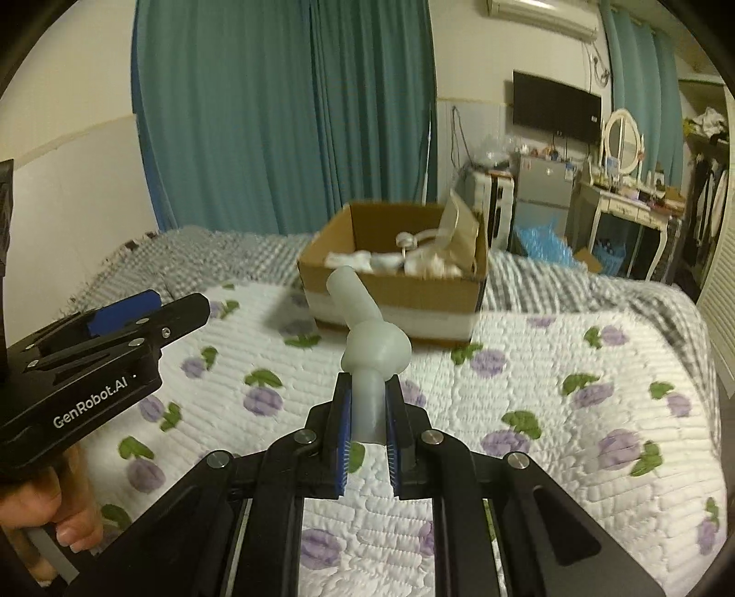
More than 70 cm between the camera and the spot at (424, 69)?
yes
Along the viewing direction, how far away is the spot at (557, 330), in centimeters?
Close to 32.0 cm.
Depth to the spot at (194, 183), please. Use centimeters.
Around 97.1 cm.
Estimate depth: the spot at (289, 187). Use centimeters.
Around 169.1 cm.
